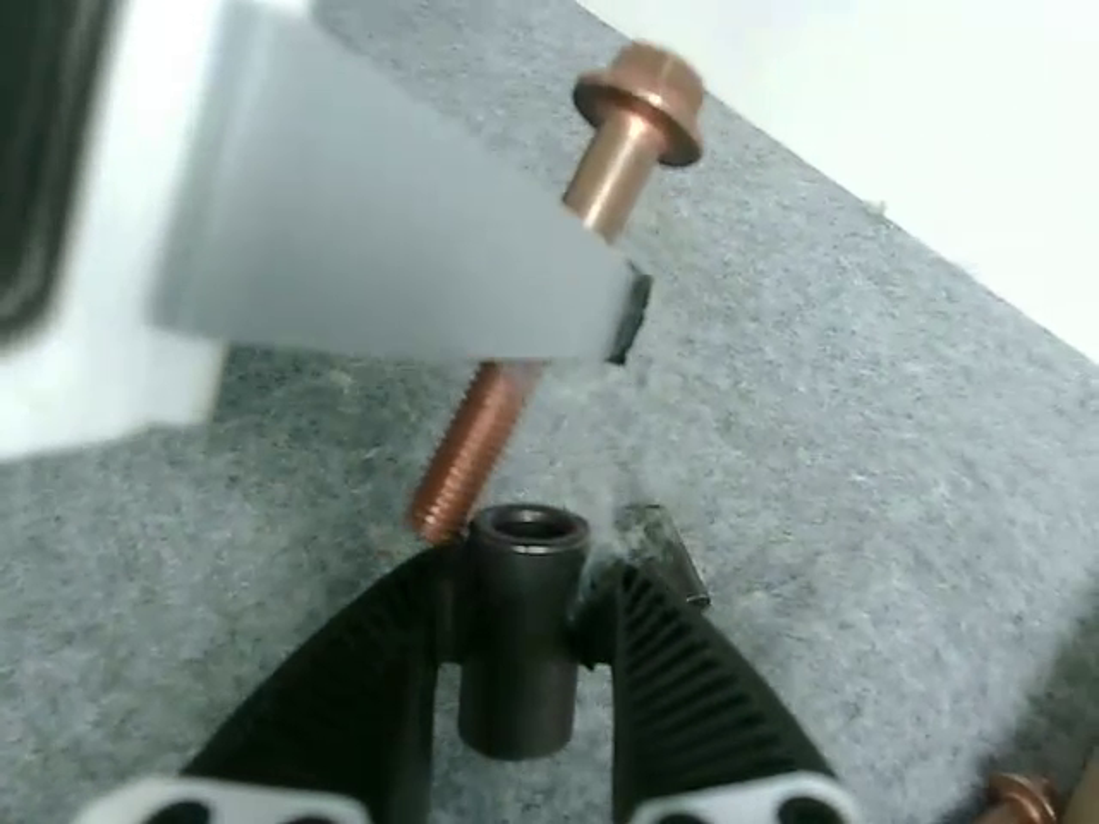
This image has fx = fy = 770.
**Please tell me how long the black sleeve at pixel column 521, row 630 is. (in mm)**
Roughly 38 millimetres.

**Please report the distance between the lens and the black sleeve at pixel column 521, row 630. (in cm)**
Roughly 11.2 centimetres.

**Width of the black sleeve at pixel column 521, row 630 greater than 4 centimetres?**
Nope.

